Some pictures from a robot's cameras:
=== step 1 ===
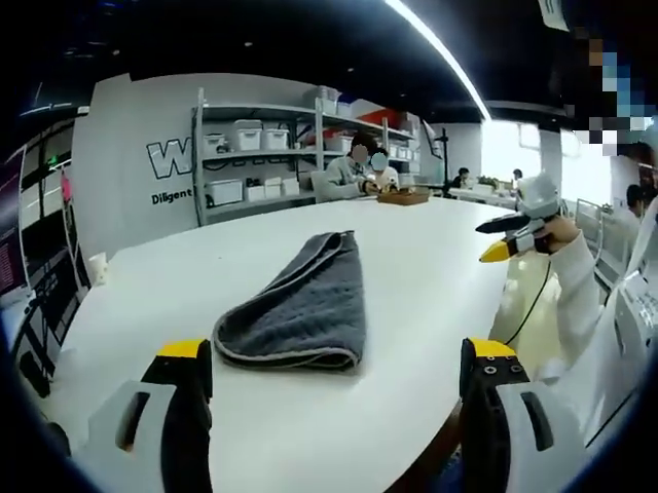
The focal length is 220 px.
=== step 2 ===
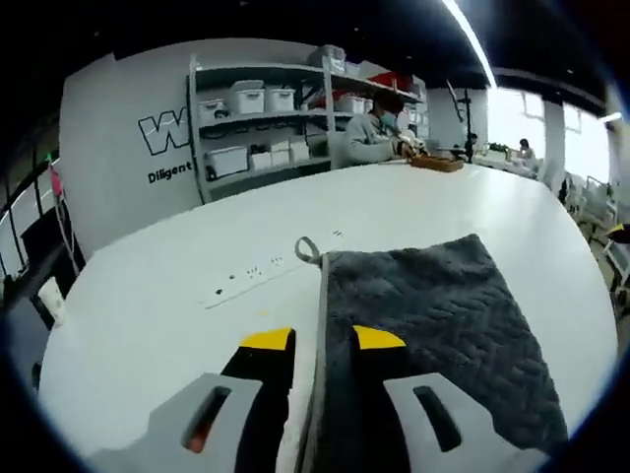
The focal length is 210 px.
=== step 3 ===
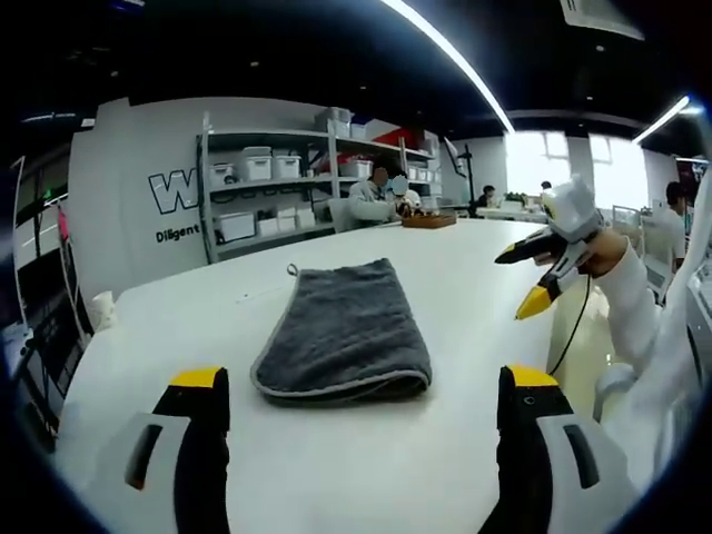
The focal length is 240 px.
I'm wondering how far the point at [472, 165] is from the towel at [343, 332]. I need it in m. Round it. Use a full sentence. The distance from the towel at [343, 332] to the point at [472, 165] is 6.68 m.
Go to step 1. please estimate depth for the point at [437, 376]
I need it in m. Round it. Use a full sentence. The camera is separated from the point at [437, 376] by 0.19 m.
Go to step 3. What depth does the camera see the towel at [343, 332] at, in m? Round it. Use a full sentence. From the lens, the towel at [343, 332] is about 0.30 m away.
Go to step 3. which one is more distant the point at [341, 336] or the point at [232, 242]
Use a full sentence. Between the point at [341, 336] and the point at [232, 242], the one lying at greater depth is the point at [232, 242].
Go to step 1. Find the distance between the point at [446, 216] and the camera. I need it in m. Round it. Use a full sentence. The distance between the lens and the point at [446, 216] is 1.02 m.
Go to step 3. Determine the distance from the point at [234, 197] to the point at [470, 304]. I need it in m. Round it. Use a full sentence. Taking depth into account, the point at [234, 197] and the point at [470, 304] are 2.76 m apart.
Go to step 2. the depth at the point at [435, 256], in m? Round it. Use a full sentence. The point at [435, 256] is at a depth of 0.20 m.
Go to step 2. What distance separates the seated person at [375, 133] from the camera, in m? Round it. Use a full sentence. Seen from the camera, the seated person at [375, 133] lies at a depth of 1.30 m.
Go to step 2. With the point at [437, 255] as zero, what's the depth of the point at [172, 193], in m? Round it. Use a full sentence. The range offset of the point at [172, 193] beyond the point at [437, 255] is 1.66 m.
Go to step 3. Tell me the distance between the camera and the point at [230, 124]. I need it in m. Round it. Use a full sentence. Judging by eye, the point at [230, 124] is 2.15 m from the camera.
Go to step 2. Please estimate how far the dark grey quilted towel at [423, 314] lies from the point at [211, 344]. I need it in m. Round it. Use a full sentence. Measured in 3D, the distance from the dark grey quilted towel at [423, 314] to the point at [211, 344] is 0.21 m.
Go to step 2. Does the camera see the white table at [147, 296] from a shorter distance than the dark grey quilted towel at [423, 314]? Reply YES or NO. NO
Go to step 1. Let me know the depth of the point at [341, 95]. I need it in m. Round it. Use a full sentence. The camera is separated from the point at [341, 95] by 3.43 m.
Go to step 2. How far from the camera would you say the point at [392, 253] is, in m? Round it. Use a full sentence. The camera's distance to the point at [392, 253] comes out to 0.22 m.
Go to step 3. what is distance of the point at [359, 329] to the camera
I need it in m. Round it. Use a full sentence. Judging by eye, the point at [359, 329] is 0.30 m from the camera.
